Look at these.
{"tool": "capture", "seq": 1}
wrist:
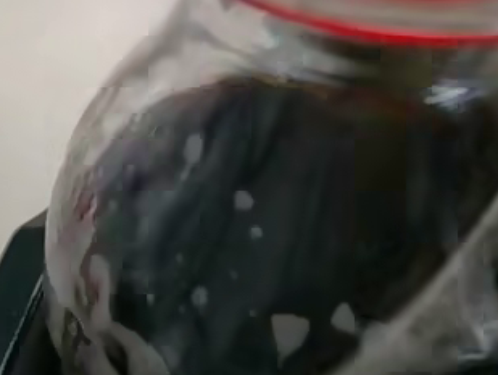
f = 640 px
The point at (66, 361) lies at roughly 0.066 metres from the camera.
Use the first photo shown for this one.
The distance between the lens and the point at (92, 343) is 0.062 metres.
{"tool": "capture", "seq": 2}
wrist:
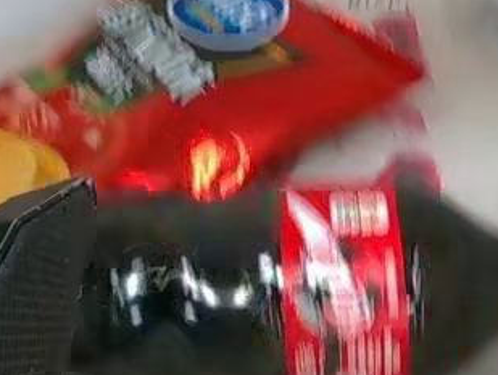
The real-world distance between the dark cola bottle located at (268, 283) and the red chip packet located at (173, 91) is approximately 0.076 metres.
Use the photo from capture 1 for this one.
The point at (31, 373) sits 0.066 metres from the camera.
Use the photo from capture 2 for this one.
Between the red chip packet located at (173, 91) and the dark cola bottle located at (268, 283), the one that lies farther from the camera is the red chip packet.
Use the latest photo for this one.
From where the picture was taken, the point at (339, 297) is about 0.146 metres away.
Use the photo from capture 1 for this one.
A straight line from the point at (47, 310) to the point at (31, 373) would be 0.006 metres long.
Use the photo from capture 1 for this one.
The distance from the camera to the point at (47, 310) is 0.068 metres.
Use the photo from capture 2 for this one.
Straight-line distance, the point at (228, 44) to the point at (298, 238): 0.083 metres.
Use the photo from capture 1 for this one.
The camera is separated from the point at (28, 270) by 0.072 metres.
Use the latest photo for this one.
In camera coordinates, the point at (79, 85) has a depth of 0.199 metres.
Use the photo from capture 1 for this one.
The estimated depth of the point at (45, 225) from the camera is 0.076 metres.
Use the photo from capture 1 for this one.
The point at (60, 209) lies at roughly 0.069 metres from the camera.
